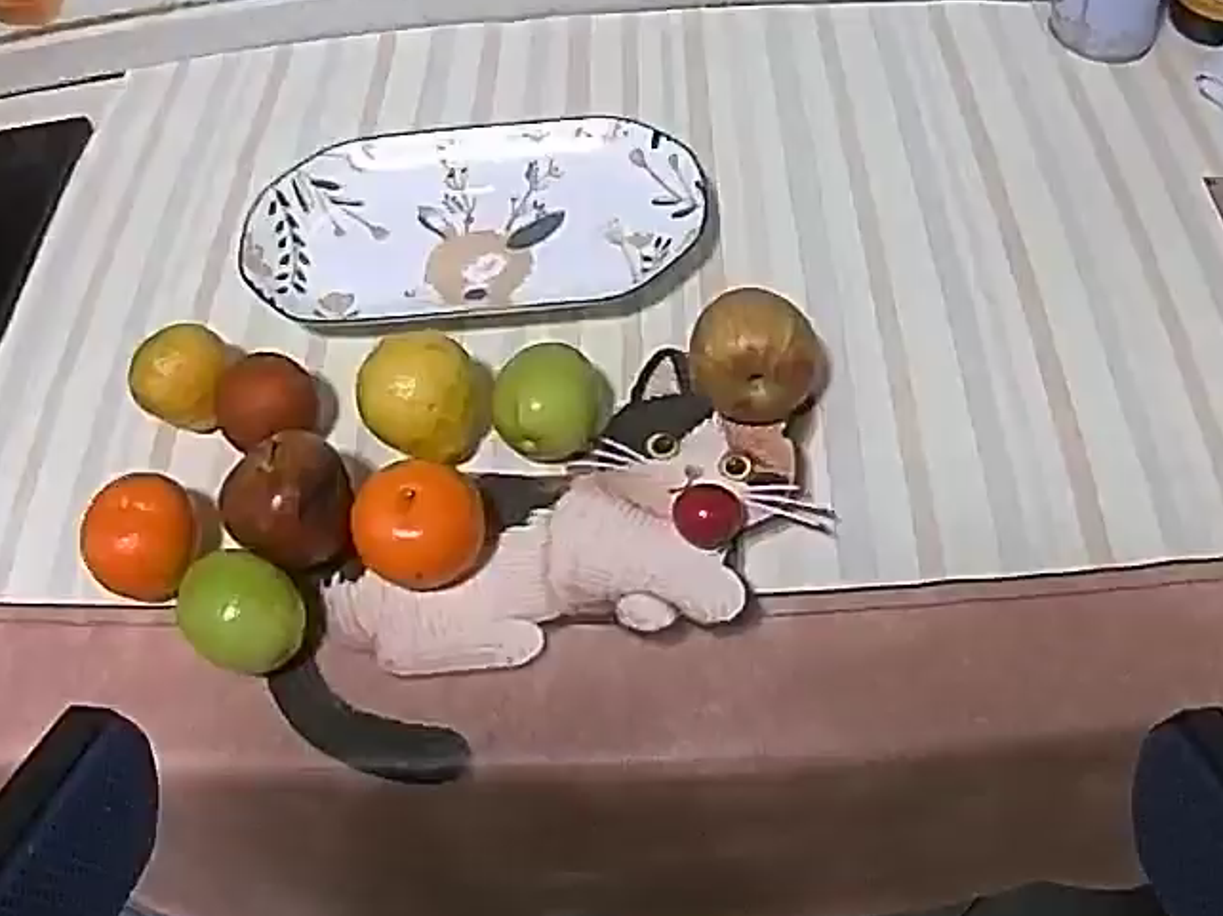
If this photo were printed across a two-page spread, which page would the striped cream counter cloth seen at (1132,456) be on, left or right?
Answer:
Right
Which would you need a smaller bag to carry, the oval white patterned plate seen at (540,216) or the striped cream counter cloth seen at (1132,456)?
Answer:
The oval white patterned plate
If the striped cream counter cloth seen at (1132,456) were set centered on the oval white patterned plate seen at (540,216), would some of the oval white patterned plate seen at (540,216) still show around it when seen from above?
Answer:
No
